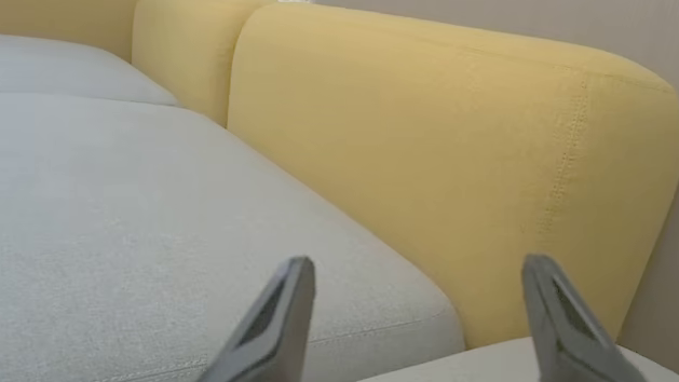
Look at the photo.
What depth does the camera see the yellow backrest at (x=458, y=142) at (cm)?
73.3 cm
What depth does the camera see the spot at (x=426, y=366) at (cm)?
48.5 cm
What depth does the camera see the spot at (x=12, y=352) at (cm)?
43.8 cm
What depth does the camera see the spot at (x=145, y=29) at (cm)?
228.7 cm
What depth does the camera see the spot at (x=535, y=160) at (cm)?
62.6 cm
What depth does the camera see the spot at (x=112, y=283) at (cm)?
53.3 cm
